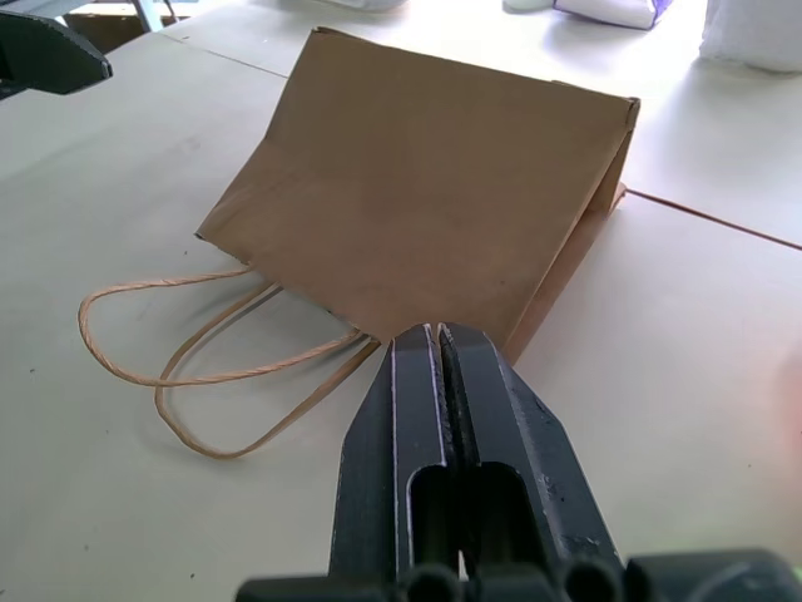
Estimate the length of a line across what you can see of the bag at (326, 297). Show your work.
Actual size ≈ 21.5 cm
Edges: (197, 450), (516, 75)
Size in the image = √((516 - 197)² + (450 - 75)²) = 492 px
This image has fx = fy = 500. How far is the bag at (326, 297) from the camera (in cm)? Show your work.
Distance = focal length × actual size / size in the image = 500 × 21.5 / 492 = 21.8 cm
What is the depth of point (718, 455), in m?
0.184
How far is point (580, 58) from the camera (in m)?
0.391
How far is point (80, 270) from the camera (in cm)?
30.7
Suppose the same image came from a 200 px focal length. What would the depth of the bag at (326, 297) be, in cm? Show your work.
Distance = focal length × actual size / size in the image = 200 × 21.5 / 492 = 8.7 cm
